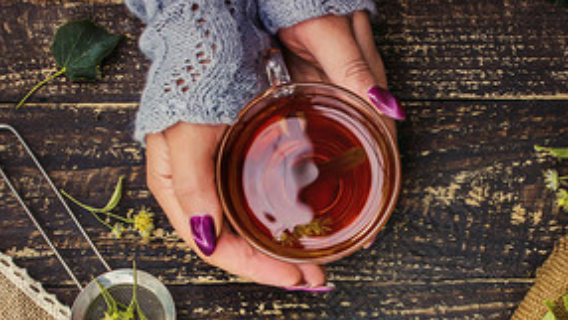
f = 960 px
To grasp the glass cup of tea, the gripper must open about 0.092 m.
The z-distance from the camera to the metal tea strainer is 0.536 m.
